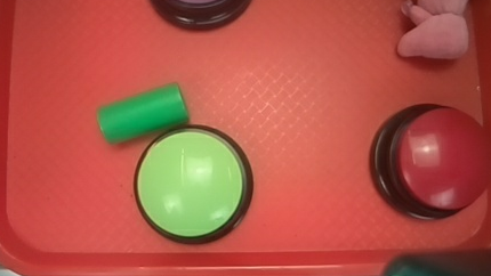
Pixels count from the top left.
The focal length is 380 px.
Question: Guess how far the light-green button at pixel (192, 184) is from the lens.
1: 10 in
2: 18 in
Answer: 1

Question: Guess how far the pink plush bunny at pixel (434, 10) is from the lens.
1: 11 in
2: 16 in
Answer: 1

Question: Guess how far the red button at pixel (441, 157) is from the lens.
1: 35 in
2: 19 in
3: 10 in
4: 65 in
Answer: 3

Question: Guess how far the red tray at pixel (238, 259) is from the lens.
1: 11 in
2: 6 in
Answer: 1

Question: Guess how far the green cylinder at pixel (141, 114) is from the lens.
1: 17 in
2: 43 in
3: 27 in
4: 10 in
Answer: 4

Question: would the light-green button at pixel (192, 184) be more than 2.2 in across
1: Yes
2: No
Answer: 1

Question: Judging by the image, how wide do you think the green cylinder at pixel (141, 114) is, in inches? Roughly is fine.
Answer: 1 in

